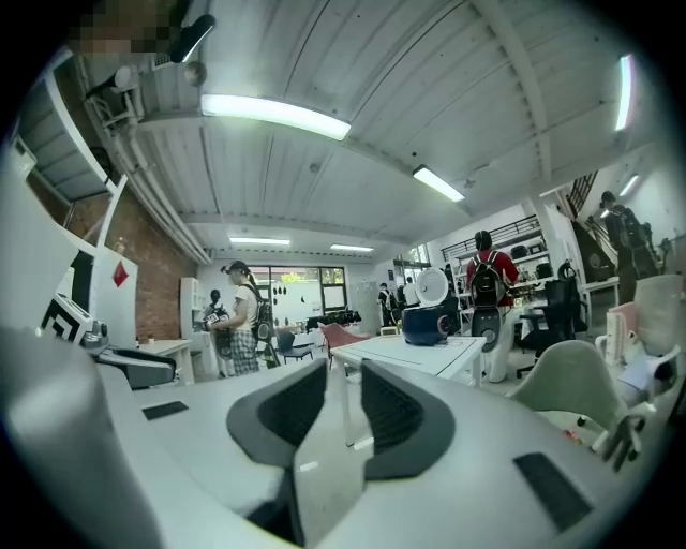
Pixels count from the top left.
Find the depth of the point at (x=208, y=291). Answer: approx. 3.61 m
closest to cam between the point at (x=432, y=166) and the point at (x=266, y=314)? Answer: the point at (x=266, y=314)
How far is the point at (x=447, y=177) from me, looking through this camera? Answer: approx. 2.13 m
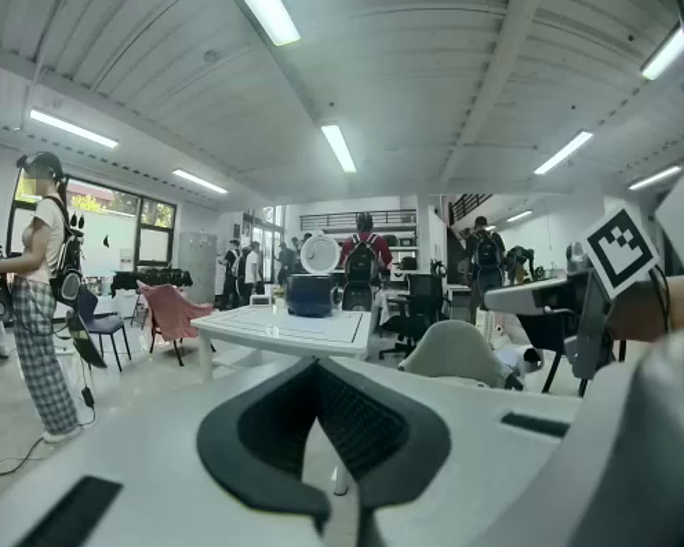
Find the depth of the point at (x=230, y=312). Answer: approx. 1.09 m
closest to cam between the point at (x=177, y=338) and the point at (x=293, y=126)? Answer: the point at (x=177, y=338)
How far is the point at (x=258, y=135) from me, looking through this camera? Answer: approx. 2.39 m
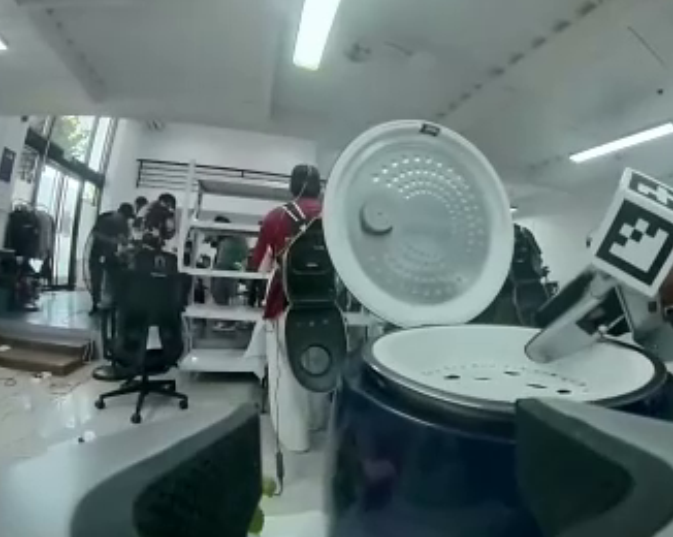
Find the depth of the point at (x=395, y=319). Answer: approx. 0.34 m
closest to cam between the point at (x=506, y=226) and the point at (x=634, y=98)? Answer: the point at (x=506, y=226)
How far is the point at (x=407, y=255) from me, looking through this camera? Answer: approx. 0.37 m
